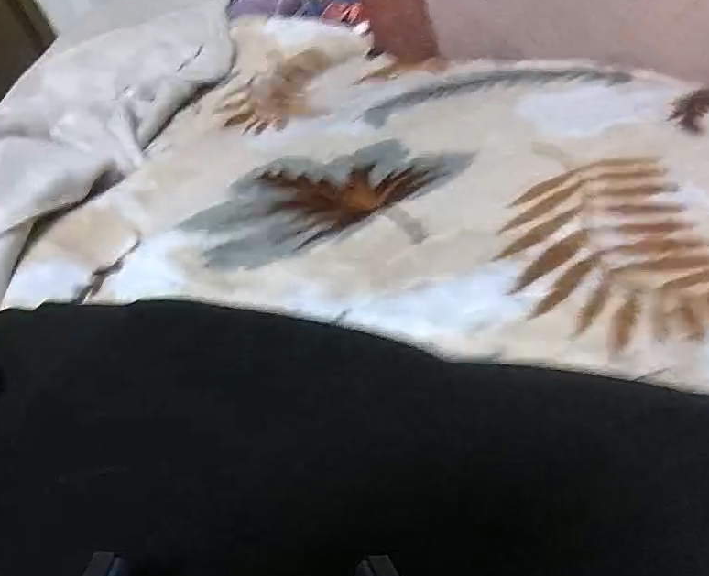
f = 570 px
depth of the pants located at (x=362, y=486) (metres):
0.142
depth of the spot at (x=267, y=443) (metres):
0.152
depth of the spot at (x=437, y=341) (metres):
0.225
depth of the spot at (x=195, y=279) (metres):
0.288
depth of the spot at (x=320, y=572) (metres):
0.125
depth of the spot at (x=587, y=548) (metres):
0.127
